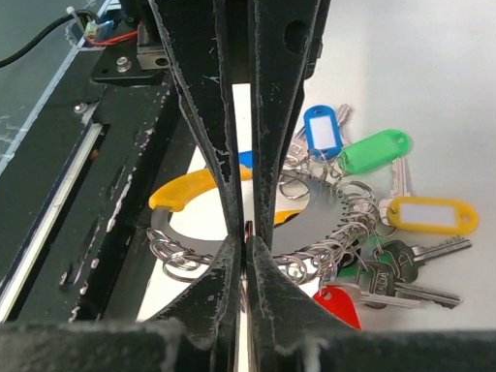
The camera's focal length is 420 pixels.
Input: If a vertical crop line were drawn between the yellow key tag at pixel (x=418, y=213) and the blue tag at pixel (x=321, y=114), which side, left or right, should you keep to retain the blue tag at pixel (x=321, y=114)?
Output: Left
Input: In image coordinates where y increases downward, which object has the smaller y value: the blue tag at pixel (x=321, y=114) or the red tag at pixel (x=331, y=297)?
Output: The blue tag
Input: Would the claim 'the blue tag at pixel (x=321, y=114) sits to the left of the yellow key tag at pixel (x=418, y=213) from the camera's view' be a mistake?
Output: No
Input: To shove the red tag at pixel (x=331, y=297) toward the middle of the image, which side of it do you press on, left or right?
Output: Right
